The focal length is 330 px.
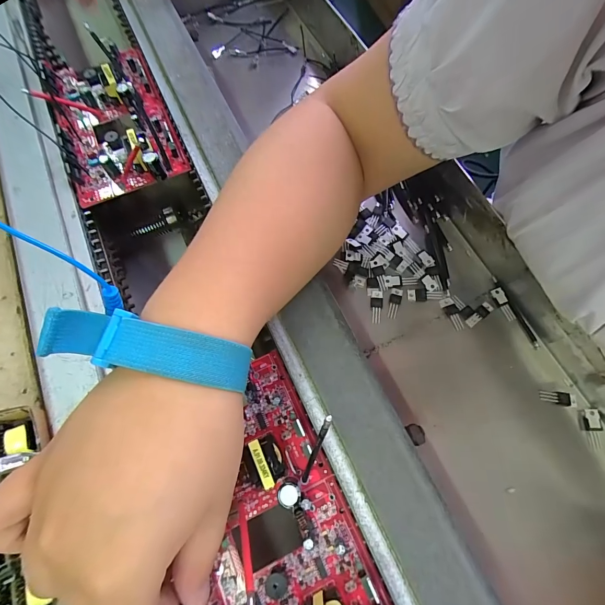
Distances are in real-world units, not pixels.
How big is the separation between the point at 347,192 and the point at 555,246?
0.132m

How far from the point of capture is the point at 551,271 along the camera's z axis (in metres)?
0.212

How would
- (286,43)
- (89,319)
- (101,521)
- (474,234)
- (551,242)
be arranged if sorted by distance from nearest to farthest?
(101,521) < (89,319) < (551,242) < (474,234) < (286,43)

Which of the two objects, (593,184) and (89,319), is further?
(593,184)

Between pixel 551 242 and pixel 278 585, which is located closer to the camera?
pixel 278 585

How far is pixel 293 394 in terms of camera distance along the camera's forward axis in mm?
214

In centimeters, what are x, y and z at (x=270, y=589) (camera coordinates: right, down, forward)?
(-1.6, 14.8, 17.2)

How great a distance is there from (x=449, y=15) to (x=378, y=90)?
51 millimetres

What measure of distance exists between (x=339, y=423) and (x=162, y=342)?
0.384ft

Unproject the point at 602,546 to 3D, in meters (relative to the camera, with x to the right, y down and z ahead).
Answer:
(0.280, 0.228, 0.310)

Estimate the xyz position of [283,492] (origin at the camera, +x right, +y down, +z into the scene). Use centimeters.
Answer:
(-1.0, 10.1, 17.7)

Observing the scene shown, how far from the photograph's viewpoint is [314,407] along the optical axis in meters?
0.204

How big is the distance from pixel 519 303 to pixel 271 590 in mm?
273

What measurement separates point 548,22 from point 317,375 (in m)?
0.198

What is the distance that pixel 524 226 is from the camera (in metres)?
0.223

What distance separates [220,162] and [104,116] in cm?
12.8

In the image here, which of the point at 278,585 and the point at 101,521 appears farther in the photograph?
the point at 278,585

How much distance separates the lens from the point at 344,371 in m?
0.206

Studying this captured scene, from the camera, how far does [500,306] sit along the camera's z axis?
28.2 centimetres

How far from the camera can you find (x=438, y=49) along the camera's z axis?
169 millimetres

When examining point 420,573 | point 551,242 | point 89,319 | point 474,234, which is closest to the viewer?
point 89,319

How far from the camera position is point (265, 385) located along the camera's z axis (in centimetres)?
21.6

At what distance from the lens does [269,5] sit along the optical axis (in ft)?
1.313
